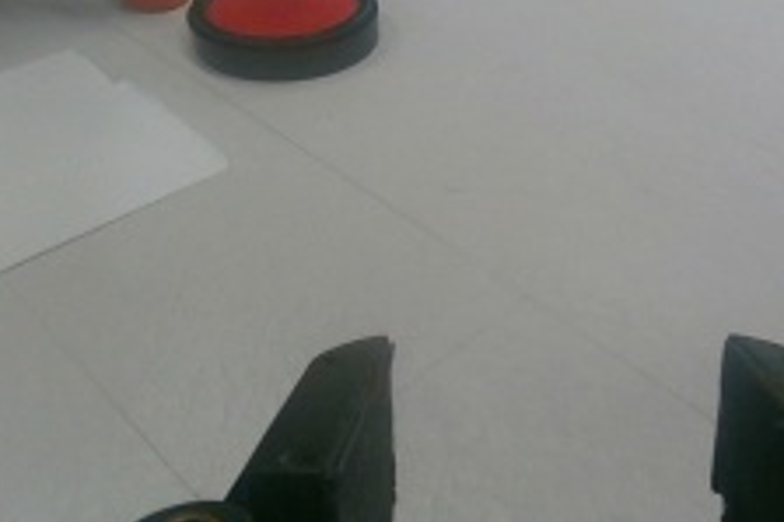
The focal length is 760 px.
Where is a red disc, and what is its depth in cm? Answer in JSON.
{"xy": [292, 5], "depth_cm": 27.9}
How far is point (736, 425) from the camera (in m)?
0.094
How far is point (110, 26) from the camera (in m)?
0.288
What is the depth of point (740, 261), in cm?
20.9
